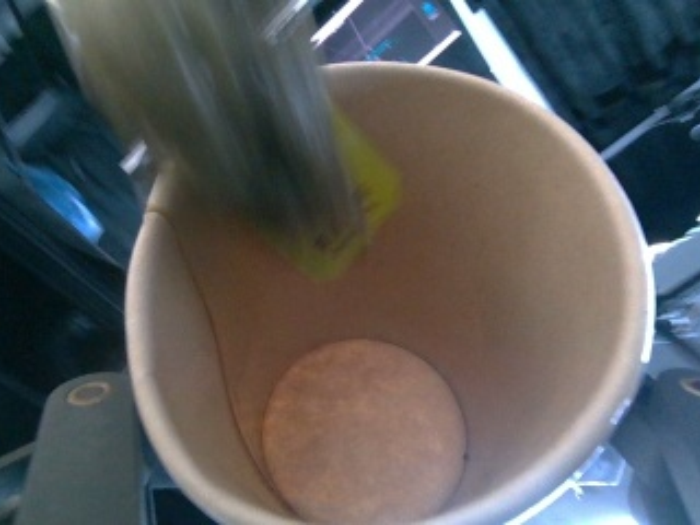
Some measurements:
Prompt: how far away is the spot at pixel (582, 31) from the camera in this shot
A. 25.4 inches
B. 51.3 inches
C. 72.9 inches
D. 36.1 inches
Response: C.

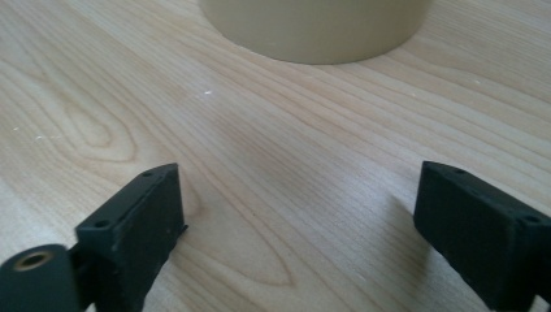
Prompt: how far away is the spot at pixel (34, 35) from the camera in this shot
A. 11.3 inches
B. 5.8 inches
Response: B.

